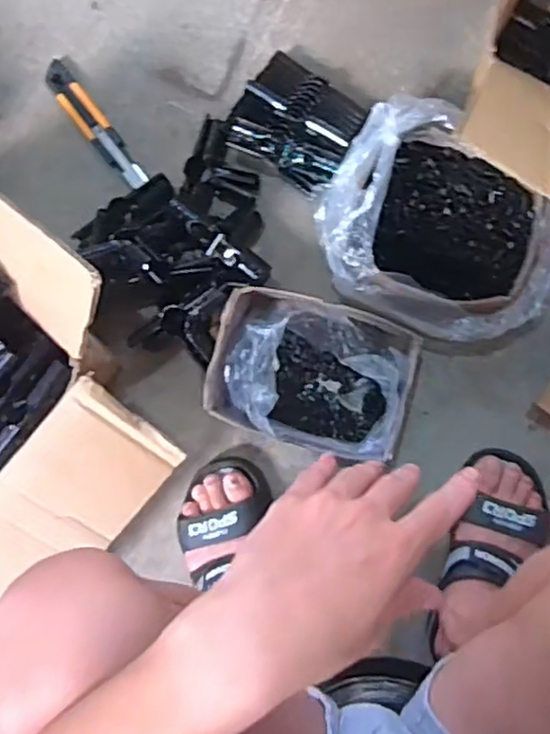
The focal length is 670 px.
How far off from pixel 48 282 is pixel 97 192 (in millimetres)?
233

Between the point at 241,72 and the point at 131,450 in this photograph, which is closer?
the point at 131,450

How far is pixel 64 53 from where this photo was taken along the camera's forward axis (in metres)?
0.818

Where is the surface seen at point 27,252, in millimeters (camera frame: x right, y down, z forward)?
(-216, -101, 603)

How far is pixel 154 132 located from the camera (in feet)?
2.638

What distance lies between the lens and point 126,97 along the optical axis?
810 mm

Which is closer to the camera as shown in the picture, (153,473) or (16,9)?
(153,473)

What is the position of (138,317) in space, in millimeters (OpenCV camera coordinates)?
(-161, -60, 813)

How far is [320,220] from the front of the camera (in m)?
0.714

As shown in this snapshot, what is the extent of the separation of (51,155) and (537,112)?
0.551 meters

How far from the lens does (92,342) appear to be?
74.3cm

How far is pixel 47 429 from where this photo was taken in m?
0.689

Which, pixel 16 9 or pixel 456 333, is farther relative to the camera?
pixel 16 9

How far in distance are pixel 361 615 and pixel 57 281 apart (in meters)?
0.407

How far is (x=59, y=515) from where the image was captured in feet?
2.316

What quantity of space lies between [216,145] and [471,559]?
0.540 m

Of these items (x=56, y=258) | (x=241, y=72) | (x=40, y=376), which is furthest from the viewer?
(x=241, y=72)

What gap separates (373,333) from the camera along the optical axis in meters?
0.767

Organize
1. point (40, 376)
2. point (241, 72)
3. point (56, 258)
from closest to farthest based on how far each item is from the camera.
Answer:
point (56, 258) < point (40, 376) < point (241, 72)

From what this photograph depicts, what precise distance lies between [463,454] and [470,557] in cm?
13.3

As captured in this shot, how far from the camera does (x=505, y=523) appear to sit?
0.722m

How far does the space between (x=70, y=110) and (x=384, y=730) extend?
73.5cm

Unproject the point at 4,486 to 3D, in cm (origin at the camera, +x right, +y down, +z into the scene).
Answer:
(-27.0, 11.9, 69.5)
